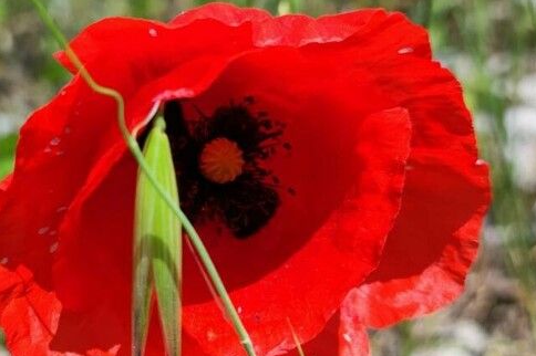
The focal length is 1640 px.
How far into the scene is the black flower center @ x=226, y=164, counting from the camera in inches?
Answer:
8.6 inches
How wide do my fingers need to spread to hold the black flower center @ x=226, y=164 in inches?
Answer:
0.6 inches
